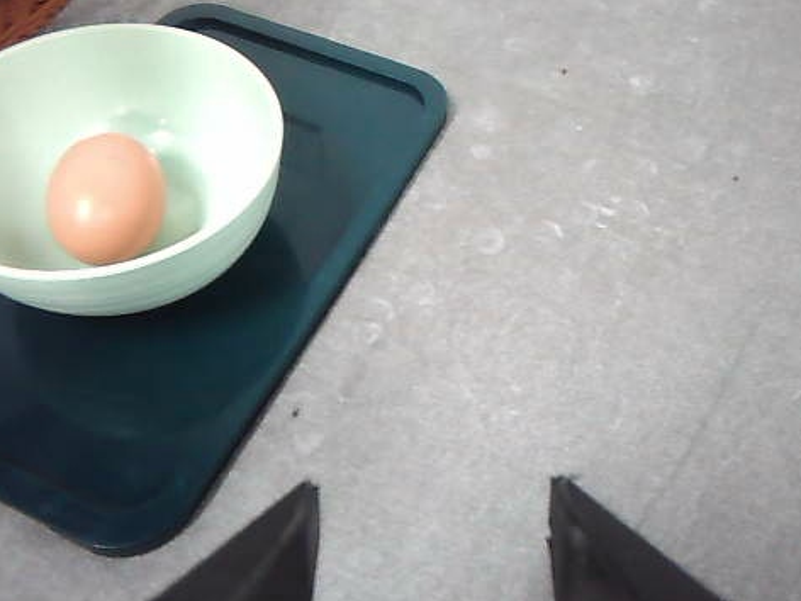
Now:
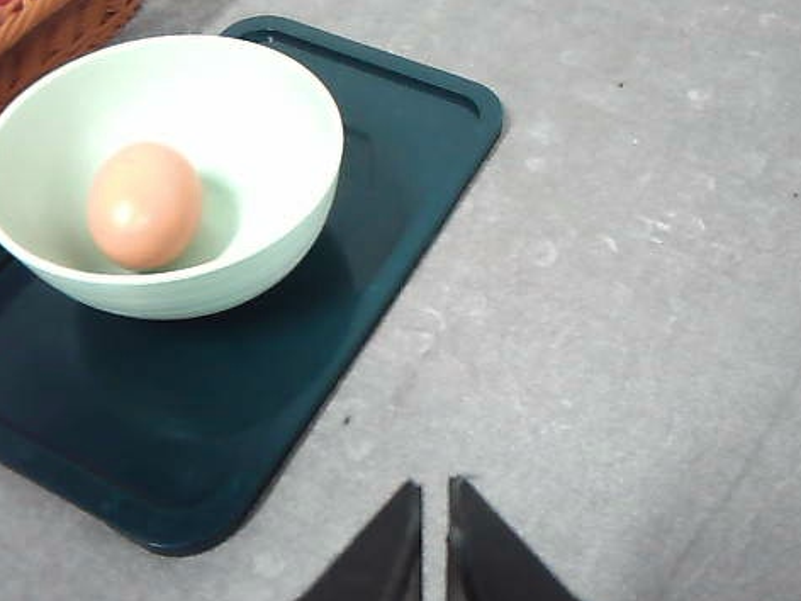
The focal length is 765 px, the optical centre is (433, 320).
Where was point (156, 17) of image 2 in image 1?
[89, 6]
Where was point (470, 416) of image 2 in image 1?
[420, 405]
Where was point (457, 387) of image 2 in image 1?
[406, 377]
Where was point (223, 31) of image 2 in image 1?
[159, 19]
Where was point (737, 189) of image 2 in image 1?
[679, 173]
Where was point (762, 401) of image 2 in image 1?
[706, 381]
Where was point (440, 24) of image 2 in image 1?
[383, 11]
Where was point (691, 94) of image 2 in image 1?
[633, 80]
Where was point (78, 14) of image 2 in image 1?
[7, 3]
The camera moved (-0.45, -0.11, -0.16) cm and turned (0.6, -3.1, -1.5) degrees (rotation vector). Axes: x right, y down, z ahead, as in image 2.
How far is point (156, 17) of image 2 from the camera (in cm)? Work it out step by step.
In image 1: (89, 6)
Lens distortion: small
Without the rotation = (89, 6) rotated by (-0.6, 3.1, 1.5) degrees = (147, 14)
Parallax in x = 147 − 156 = -9 px, too small to triangulate
Depth ≈ 43.8 cm
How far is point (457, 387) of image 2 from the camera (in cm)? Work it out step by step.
In image 1: (406, 377)
Lens distortion: small
Without the rotation = (406, 377) rotated by (-0.6, 3.1, 1.5) degrees = (446, 385)
Parallax in x = 446 − 457 = -11 px
Pixels from centre = 446 − 433 = 13 px
Depth = (focal length × move right − pixels from centre × move ahead) / parallax = (765 × (-0.45) − 13 × (-0.16)) / (-11) = (-344.25 − (-2.08)) / (-11) = -342.17 / (-11) = 31.1 cm
